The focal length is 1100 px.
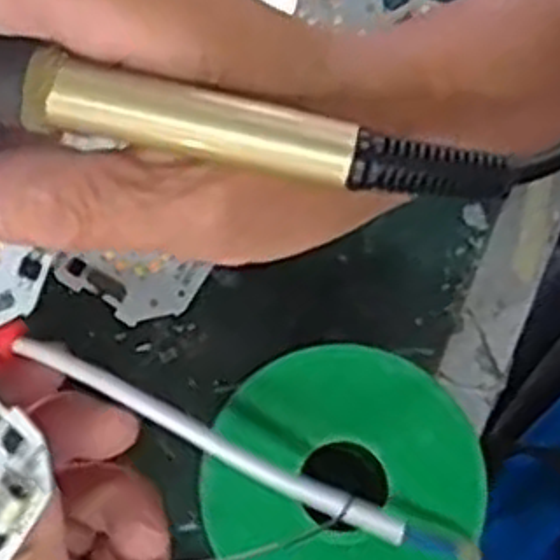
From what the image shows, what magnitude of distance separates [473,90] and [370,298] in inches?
3.88

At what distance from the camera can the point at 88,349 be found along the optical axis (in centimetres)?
33.2

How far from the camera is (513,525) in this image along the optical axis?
0.422m

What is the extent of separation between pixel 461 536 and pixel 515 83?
108mm

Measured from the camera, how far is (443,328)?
1.135ft

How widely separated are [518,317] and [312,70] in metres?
0.146

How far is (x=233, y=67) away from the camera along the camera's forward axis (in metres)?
0.219

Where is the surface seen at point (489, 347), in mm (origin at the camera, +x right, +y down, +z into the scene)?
(64, 21, 344)

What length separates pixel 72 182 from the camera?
0.221 m

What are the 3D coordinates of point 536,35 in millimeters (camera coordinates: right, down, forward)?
(61, -58, 270)

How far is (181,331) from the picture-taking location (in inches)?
13.30

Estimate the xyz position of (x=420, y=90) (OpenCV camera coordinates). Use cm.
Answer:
(3.2, -4.3, 25.3)

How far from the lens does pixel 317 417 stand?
27.0 centimetres

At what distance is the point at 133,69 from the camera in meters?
0.215

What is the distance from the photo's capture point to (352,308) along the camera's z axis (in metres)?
0.344

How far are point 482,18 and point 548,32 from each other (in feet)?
0.053
